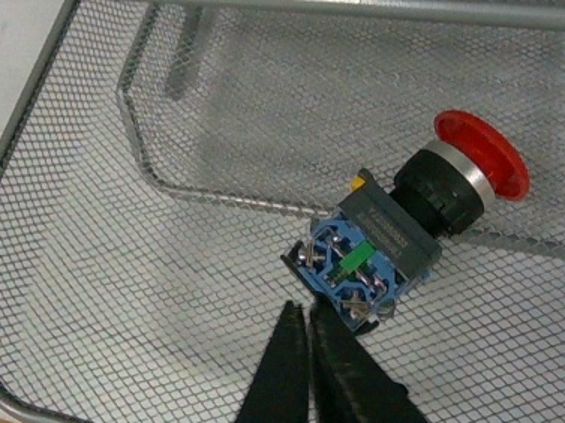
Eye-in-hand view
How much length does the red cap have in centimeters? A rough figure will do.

4

